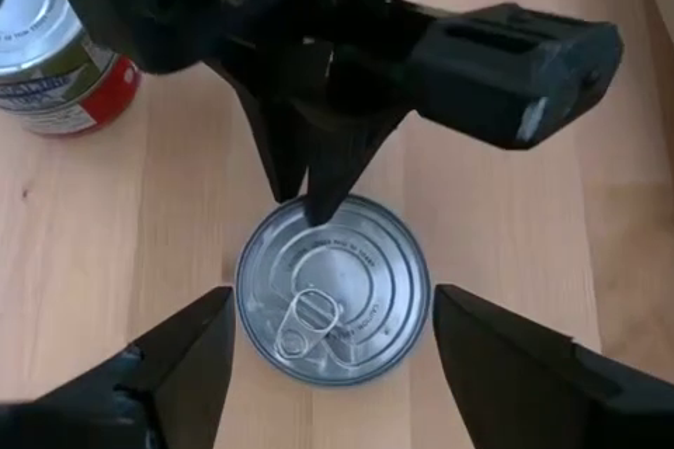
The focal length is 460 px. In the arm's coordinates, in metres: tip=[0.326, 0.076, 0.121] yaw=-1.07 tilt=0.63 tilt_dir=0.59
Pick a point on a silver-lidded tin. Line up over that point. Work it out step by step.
Silver-lidded tin: pixel (334, 291)
Spot straight below the gripper: (327, 327)
Error right in the image ≈ 0.004 m
Error up in the image ≈ 0.015 m
Image right, in the arm's axes = (cos(yaw), sin(yaw)) = (cos(-1.07), sin(-1.07)) = (0.480, -0.877)
Image up, in the arm's axes = (-sin(yaw), cos(yaw)) = (0.877, 0.480)
Move = error right * image right + error up * image up = 0.004 * (0.480, -0.877) + 0.015 * (0.877, 0.480) = (0.015, 0.004) m
Target = tip + move = (0.326, 0.076) + (0.015, 0.004) = (0.341, 0.080) m
Length of the move = sqrt(0.015^2 + 0.004^2) = 0.016 m
Lined up already (within 0.02 m)? 0.016 < 0.02, so yes
